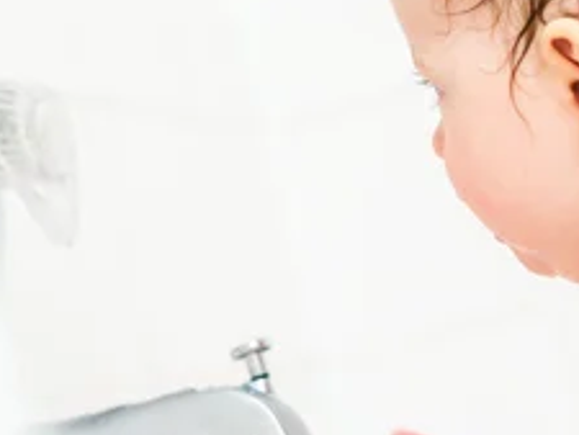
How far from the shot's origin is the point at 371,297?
1.50 meters

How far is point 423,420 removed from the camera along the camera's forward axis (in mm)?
1478

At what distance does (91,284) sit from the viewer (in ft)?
3.61

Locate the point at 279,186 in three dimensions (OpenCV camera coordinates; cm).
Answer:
(-1, -3, 153)

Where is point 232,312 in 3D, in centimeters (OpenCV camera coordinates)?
(-4, 7, 135)

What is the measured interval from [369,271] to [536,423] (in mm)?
184

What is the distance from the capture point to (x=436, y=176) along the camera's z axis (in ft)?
4.87

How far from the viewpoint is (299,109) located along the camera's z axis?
1.53 meters

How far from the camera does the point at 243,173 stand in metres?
1.47

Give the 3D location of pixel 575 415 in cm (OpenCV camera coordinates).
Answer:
(23, 16, 145)

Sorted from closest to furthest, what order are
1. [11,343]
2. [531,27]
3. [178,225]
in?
1. [531,27]
2. [11,343]
3. [178,225]

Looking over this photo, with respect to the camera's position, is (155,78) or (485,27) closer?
(485,27)

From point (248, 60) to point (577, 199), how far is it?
29.9 inches

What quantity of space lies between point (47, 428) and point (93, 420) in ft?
0.08

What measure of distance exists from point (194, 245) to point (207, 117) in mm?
150

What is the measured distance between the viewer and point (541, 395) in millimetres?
1458

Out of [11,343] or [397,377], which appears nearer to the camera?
[11,343]

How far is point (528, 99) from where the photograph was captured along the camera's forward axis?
78cm

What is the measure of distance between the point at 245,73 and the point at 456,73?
0.74m

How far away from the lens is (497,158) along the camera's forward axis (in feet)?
2.63

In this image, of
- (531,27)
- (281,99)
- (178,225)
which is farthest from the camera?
(281,99)

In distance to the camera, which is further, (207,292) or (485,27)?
(207,292)

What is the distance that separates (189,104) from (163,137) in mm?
83
